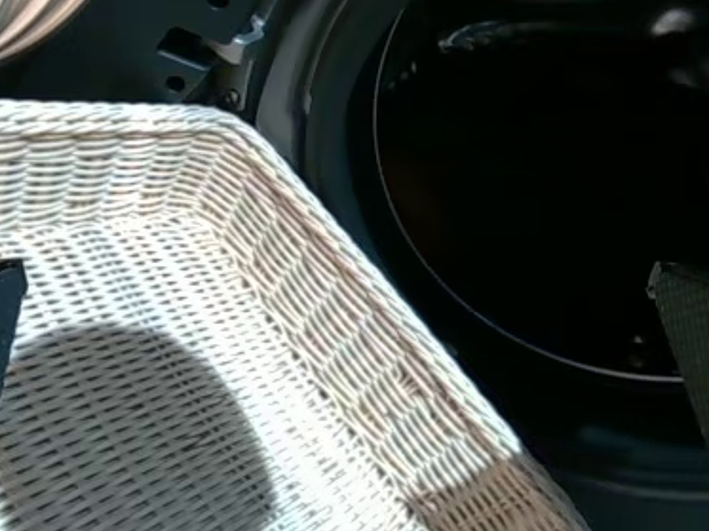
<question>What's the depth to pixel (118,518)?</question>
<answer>approximately 29.8 centimetres</answer>
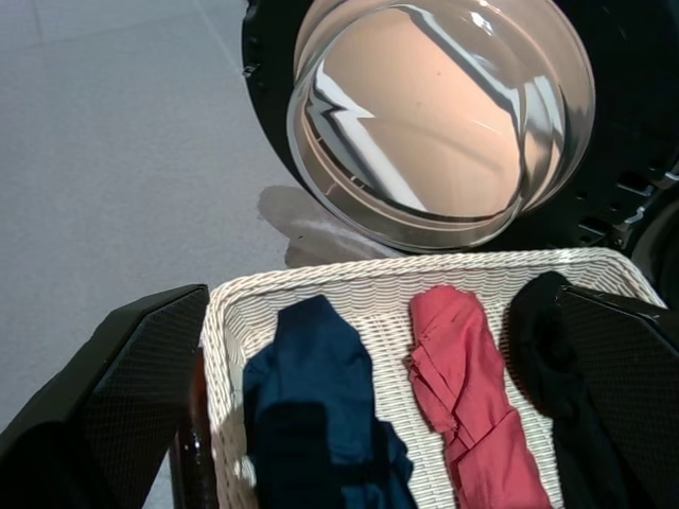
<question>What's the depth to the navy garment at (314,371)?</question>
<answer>approximately 32.9 centimetres</answer>
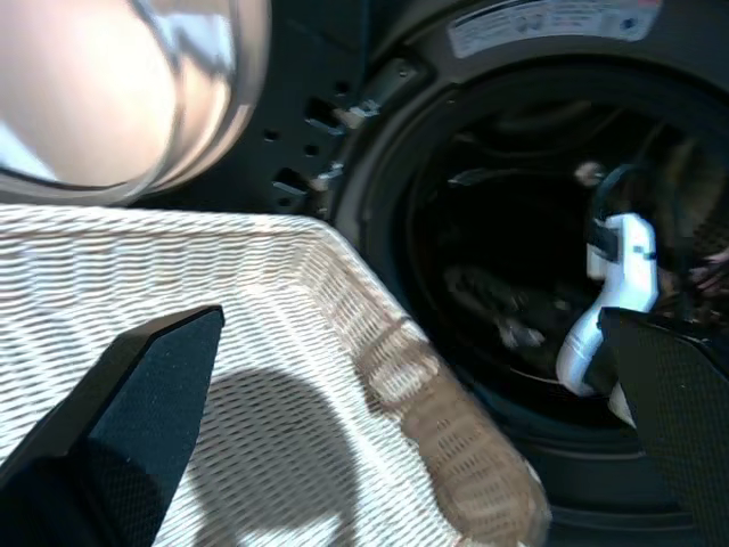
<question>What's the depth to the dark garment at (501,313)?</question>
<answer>approximately 49.5 centimetres</answer>
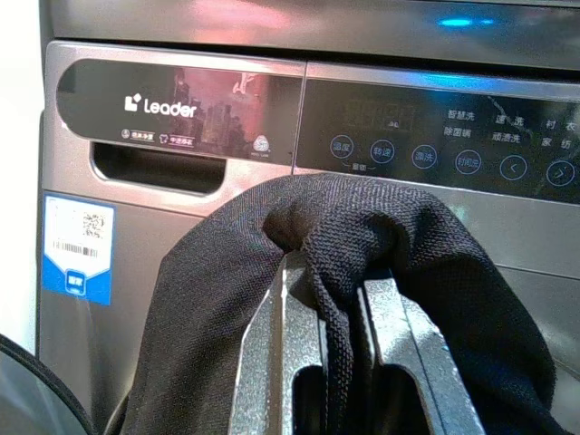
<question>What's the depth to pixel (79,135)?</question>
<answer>approximately 25.7 centimetres</answer>
